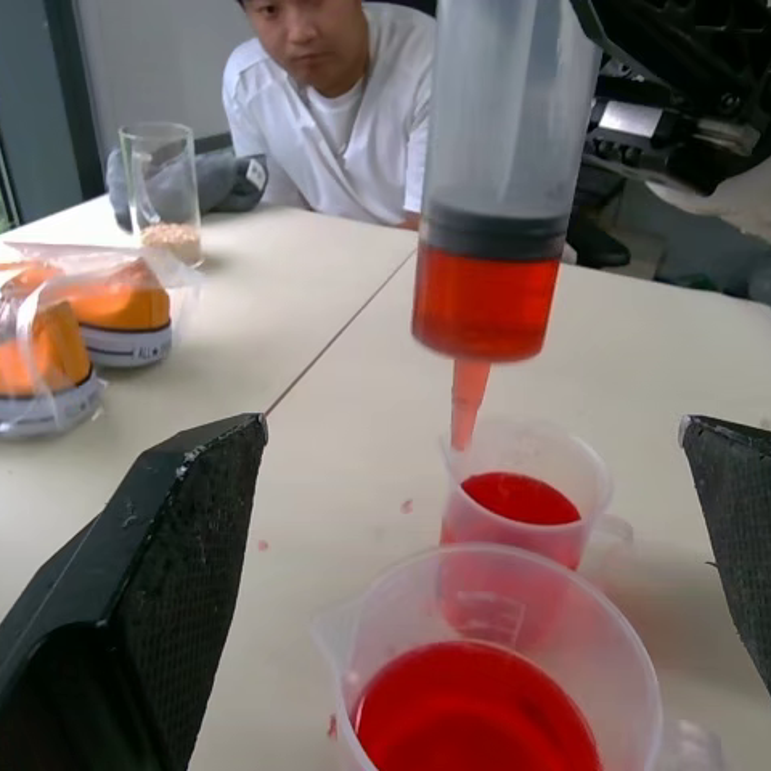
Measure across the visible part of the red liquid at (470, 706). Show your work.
True span ≈ 7.6 cm
Opposite edges: (357, 706), (575, 706)
Apparent span = 575 - 357 = 218 px
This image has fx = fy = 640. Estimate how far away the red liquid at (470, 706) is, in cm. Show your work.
Depth = focal length · true span / apparent span = 640 · 7.6 / 218 = 22.3 cm
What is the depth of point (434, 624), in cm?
23.6
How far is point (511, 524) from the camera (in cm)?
26.6
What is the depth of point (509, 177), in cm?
15.6
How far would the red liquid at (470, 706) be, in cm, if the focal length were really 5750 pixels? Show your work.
Depth = focal length · true span / apparent span = 5750 · 7.6 / 218 = 200.5 cm
